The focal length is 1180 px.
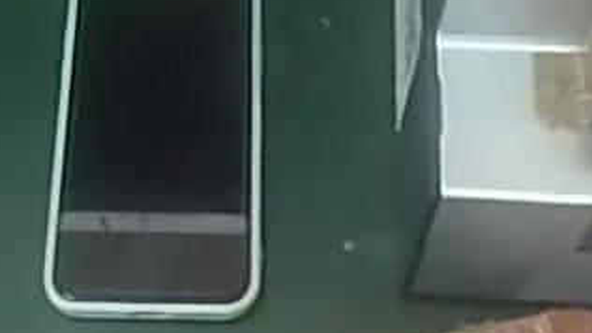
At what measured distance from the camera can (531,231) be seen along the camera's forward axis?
379mm

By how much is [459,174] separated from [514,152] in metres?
0.017

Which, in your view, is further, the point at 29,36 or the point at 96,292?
the point at 29,36

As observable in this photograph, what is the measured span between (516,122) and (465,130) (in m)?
0.015

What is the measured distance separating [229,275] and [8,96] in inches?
4.34

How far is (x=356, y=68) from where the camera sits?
45.2 cm

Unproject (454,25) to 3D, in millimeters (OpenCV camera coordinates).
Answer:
(47, -43, 362)

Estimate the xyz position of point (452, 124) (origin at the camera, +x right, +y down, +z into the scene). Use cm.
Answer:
(4.5, -1.2, 35.3)

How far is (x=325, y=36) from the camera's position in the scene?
457 mm

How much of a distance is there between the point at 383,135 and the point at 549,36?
94 millimetres

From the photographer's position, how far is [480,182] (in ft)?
1.132

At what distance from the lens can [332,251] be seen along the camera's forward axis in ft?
1.356

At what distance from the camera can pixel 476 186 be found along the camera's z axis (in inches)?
13.57

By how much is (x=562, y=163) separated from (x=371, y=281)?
8.9cm

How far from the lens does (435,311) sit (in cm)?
40.7

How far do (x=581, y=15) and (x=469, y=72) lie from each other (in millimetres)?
38

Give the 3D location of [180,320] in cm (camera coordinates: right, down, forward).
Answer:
(-3.9, 5.2, 39.6)

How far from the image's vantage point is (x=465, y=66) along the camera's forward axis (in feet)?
1.177

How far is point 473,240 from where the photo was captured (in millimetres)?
386
